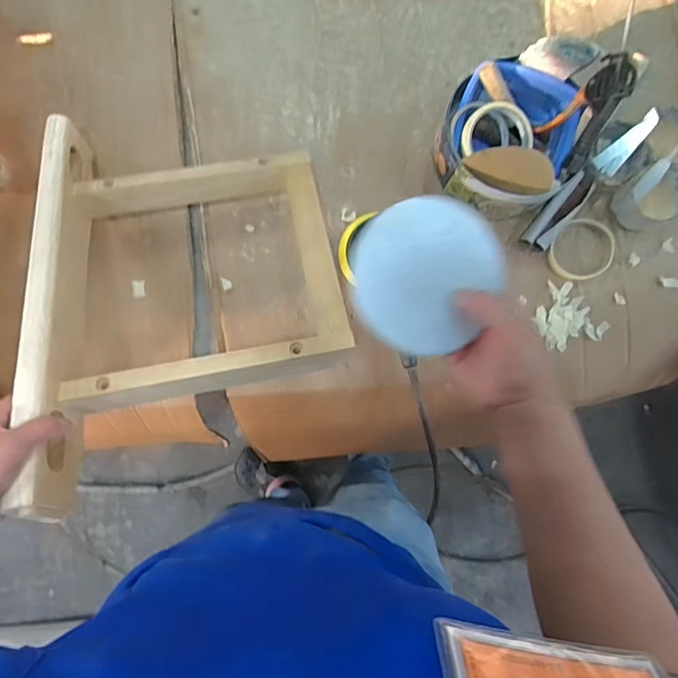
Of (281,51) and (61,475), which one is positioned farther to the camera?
(281,51)

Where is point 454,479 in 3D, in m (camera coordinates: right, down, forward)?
(0.296, 0.362, 1.227)

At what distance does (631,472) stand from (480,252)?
1.26 meters

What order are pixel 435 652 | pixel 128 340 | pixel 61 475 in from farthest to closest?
pixel 128 340 → pixel 61 475 → pixel 435 652

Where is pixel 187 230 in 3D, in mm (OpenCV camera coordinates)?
(-210, -151, 662)

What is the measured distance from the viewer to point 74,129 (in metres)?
0.63

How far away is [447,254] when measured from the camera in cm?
37.1

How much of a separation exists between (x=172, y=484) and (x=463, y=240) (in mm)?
1158

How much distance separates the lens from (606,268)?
0.68 m

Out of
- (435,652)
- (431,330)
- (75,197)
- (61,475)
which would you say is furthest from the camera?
(75,197)

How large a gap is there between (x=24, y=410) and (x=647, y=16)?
3.207 feet

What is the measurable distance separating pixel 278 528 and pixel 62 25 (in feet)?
2.50

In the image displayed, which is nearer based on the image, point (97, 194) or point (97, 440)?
point (97, 194)

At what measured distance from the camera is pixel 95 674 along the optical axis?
0.668 ft

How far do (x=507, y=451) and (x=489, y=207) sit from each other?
1.248 ft

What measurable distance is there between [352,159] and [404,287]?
15.15 inches

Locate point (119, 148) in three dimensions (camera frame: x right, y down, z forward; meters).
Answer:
(-0.306, -0.266, 0.666)

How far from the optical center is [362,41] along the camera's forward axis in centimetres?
69.5

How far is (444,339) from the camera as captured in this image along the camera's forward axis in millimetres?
375

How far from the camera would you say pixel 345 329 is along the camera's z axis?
0.49m

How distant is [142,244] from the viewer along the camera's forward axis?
65.5 cm

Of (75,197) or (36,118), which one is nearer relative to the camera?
(75,197)

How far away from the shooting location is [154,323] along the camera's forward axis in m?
0.65
